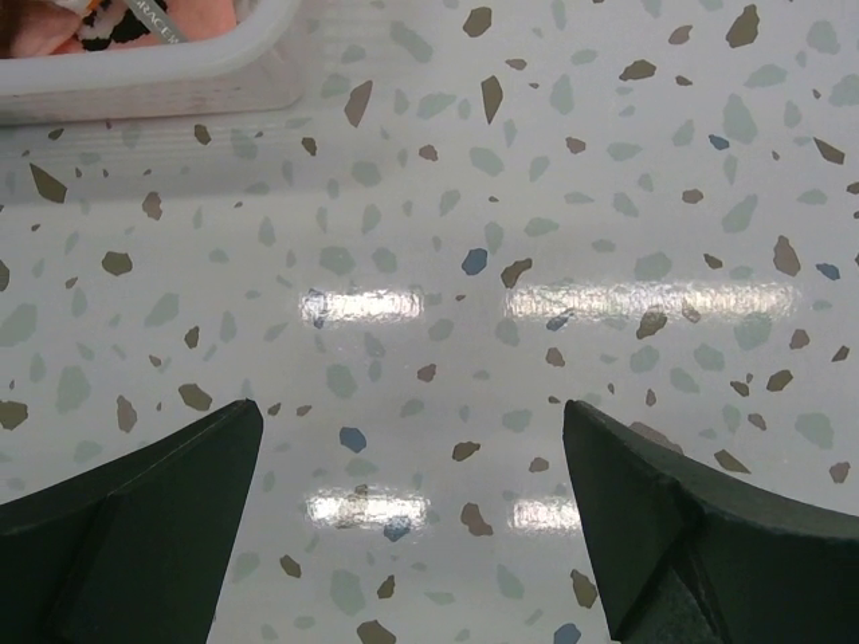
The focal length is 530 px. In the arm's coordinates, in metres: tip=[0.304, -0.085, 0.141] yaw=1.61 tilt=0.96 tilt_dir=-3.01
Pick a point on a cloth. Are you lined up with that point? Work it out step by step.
Cloth: at (58, 26)
Spot straight below the gripper: (450, 400)
Error right in the image ~ -0.219 m
Error up in the image ~ 0.208 m
Image right, in the arm's axes = (cos(yaw), sin(yaw)) = (cos(1.61), sin(1.61)) = (-0.039, 0.999)
Image up, in the arm's axes = (-sin(yaw), cos(yaw)) = (-0.999, -0.039)
Move = error right * image right + error up * image up = -0.219 * (-0.039, 0.999) + 0.208 * (-0.999, -0.039) = (-0.199, -0.227) m
Target = tip + move = (0.304, -0.085) + (-0.199, -0.227) = (0.105, -0.312) m
Distance to move = sqrt((-0.199)**2 + (-0.227)**2) = 0.302 m
Lined up (within 0.02 m)? 0.302 >= 0.02, so no
